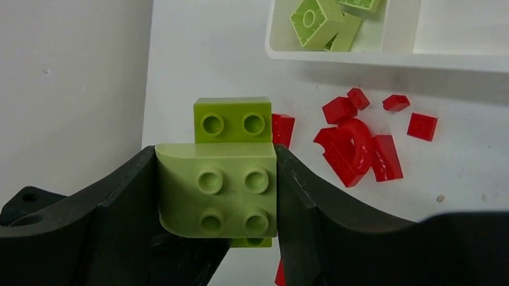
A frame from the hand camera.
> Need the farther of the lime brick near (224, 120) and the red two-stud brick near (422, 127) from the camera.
The red two-stud brick.
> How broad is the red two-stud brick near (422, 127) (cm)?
1.6 cm.
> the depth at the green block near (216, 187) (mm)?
122 mm.
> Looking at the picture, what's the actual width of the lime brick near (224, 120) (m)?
0.018 m.
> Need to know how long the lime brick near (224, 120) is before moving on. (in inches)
1.2 in.
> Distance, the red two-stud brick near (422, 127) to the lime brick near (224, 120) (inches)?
6.4 in.
